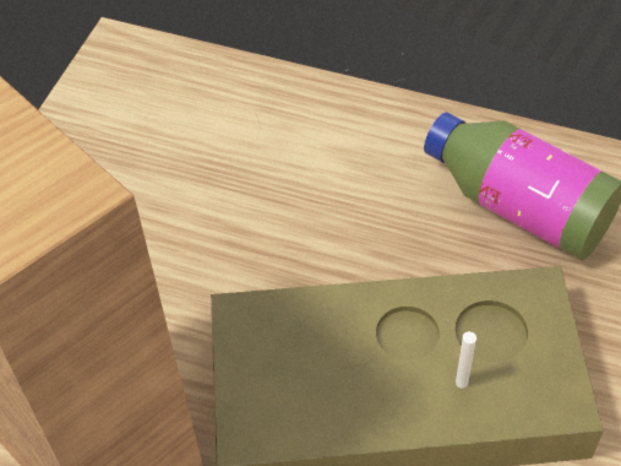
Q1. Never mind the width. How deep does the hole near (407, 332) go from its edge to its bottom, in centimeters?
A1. 0.5

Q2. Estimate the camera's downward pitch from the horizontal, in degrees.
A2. 52

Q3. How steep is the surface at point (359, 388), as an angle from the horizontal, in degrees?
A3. 0

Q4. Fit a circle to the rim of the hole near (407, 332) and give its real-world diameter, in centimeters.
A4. 3.5

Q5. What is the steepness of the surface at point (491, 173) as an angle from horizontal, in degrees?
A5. 52

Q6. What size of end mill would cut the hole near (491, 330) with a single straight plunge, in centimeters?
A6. 4.1

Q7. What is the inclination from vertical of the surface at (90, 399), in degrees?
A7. 0

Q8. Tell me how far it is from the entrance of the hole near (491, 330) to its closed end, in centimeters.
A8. 0.5

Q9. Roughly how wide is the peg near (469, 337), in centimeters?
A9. 0.7

